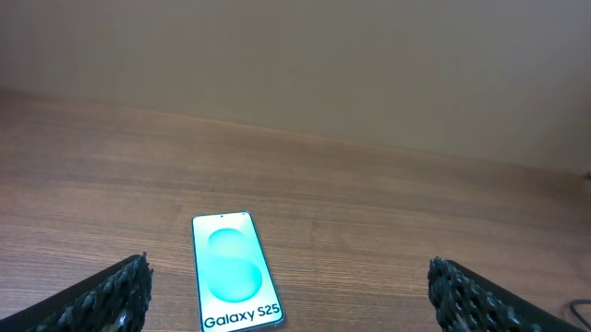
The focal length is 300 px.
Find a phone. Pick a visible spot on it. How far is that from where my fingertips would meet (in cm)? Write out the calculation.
Where the fingertips would meet: pixel (292, 272), depth: about 9.5 cm
Phone: pixel (241, 307), depth: about 25.9 cm
Forward = object depth - fingertip depth = 25.9 - 9.5 = 16.4 cm
Right of the fingertips: about -4.6 cm
Down from the fingertips: about 8.9 cm
Total distance = sqrt(forward^2 + right^2 + down^2) = sqrt(16.4^2 + (-4.6)^2 + 8.9^2) = 19.2 cm
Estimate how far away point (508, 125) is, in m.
0.652
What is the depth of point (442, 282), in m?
0.092
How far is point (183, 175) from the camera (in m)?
0.427
